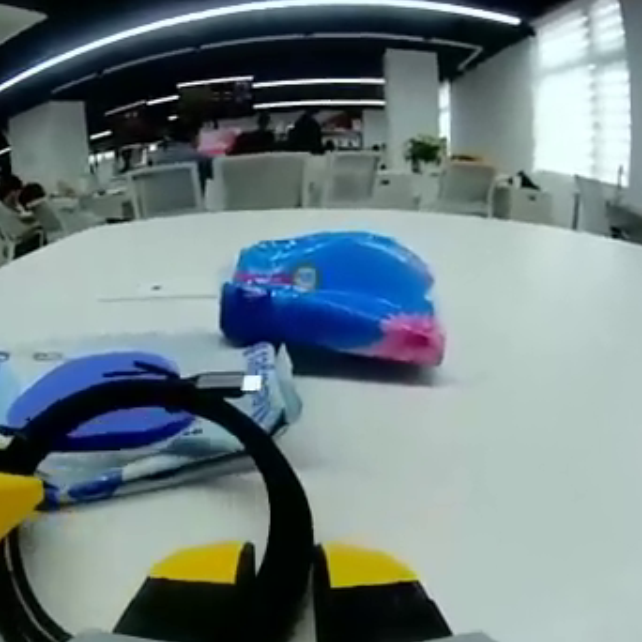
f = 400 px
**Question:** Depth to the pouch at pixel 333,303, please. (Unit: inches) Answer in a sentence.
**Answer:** The pouch at pixel 333,303 appears at a camera distance of 8.9 in.

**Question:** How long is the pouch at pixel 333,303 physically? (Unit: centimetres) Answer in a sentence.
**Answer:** The maximum extent of the pouch at pixel 333,303 is roughly 12.6 cm.

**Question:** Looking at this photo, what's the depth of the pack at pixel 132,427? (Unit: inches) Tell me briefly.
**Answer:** The depth of the pack at pixel 132,427 is 7.1 in.

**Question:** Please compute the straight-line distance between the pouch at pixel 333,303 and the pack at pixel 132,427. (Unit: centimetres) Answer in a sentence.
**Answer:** The Euclidean distance from the pouch at pixel 333,303 to the pack at pixel 132,427 measures 13.0 cm.

